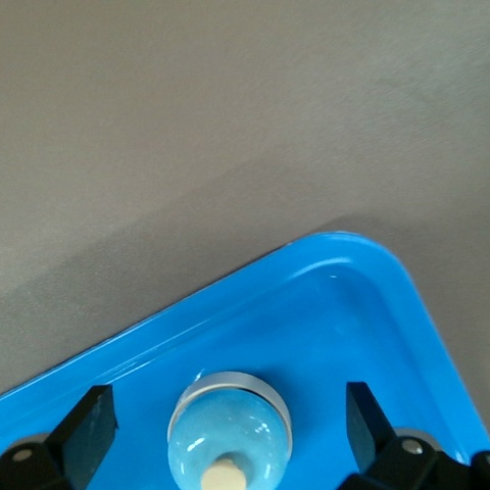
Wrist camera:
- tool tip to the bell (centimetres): 3
